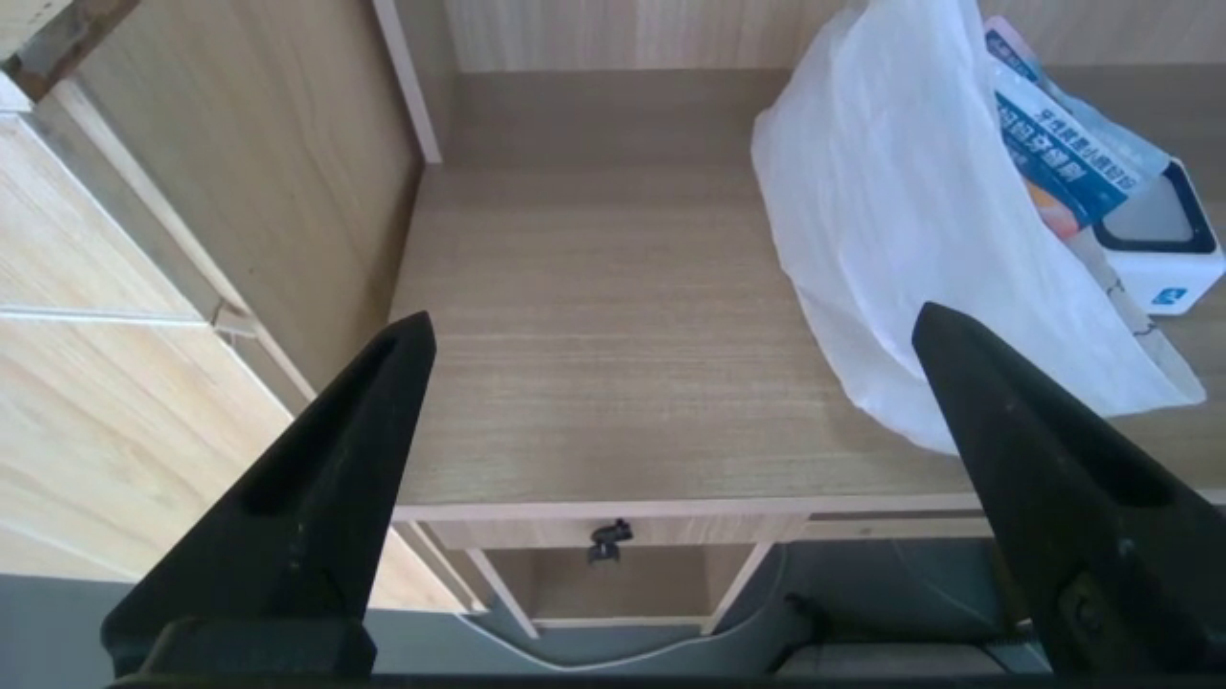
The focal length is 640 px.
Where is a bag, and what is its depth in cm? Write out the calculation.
Position in the image: (901, 228)
Endpoints: (810, 329), (1029, 200)
Size in the image = √((1029 - 810)² + (329 - 200)²) = 254 px
Real size ≈ 15.8 cm
Distance from the camera = focal length × real size / size in the image = 640 × 15.8 / 254 = 39.8 cm
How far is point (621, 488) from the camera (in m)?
0.390
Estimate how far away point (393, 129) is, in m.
0.513
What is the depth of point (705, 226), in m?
0.515
